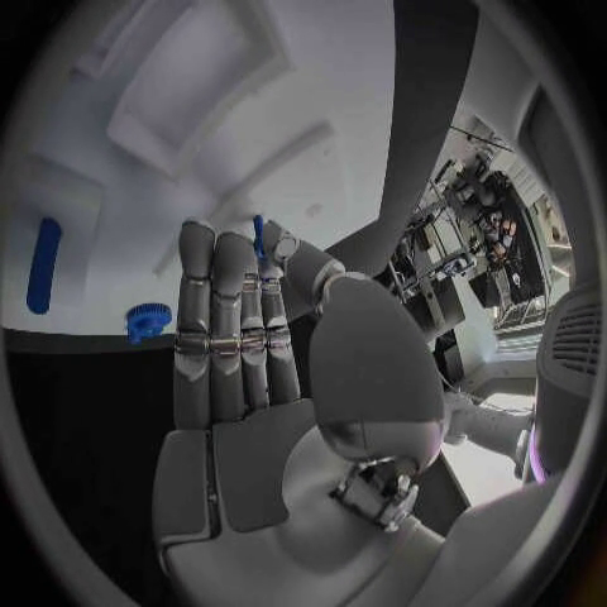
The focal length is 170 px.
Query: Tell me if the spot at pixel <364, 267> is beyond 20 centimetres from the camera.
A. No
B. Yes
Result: B
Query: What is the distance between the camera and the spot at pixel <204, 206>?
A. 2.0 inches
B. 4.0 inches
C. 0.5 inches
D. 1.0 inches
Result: B
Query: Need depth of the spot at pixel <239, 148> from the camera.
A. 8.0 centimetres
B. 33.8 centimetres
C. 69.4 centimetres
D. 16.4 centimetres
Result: A
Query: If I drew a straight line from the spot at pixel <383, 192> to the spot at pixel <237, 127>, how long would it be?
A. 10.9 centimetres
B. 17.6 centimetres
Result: B
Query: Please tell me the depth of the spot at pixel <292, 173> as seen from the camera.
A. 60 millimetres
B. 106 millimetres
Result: B
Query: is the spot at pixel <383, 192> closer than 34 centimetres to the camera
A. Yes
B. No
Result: A
